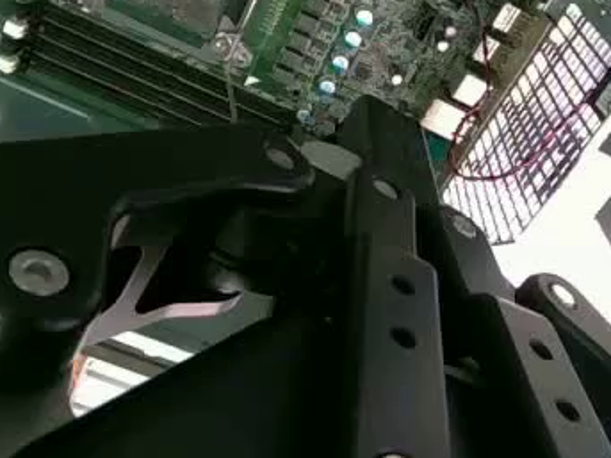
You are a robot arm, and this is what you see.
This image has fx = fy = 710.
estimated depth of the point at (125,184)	9.1 cm
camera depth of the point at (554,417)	8.0 cm
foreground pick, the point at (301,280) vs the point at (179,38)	The point at (301,280)
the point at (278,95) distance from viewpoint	36.7 cm
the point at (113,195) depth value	8.8 cm
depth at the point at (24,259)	7.4 cm
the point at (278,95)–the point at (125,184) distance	28.4 cm
